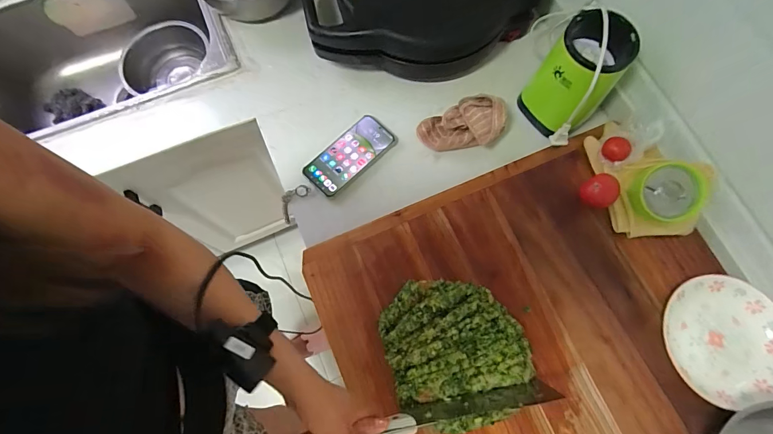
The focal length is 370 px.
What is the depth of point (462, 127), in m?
0.607
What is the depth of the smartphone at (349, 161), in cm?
63.2
